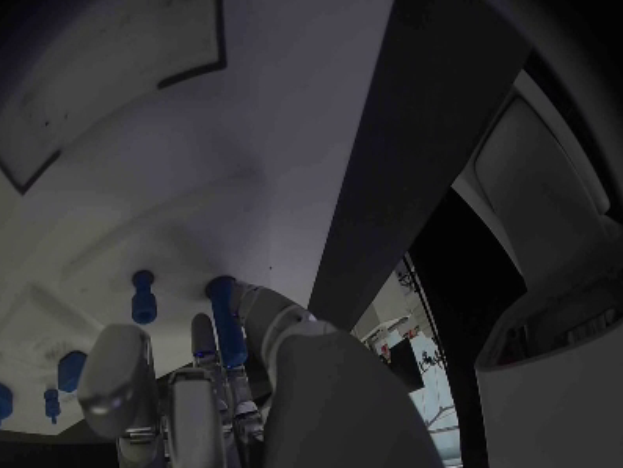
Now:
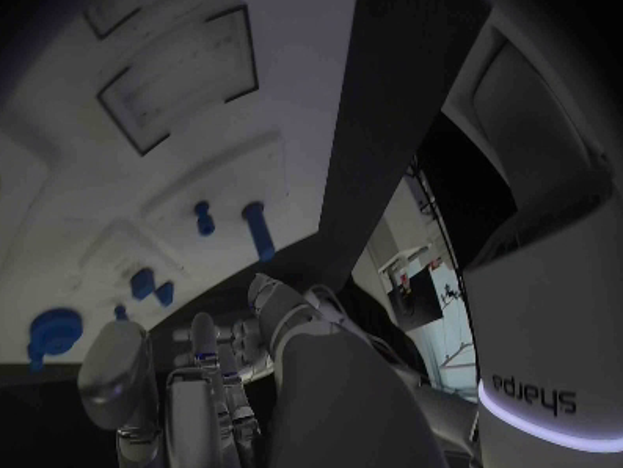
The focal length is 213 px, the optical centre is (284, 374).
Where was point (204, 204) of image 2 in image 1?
[147, 274]
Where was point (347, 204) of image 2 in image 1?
[342, 283]
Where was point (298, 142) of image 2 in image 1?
[290, 192]
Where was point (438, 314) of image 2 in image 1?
[418, 383]
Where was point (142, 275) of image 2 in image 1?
[71, 359]
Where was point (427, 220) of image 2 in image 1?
[406, 291]
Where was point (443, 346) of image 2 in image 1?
[423, 412]
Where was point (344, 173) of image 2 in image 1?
[344, 244]
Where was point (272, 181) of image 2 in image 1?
[248, 247]
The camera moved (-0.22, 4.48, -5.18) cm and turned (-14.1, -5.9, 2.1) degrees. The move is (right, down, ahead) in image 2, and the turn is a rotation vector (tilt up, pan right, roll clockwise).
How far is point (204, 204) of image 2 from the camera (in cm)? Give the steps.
Same point in image 1: (147, 274)
Lens distortion: too large to triangulate
Depth by eye ≈ 13.7 cm
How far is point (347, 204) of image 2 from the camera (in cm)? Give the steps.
Same point in image 1: (342, 283)
Lens distortion: too large to triangulate
Depth by eye ≈ 23.8 cm
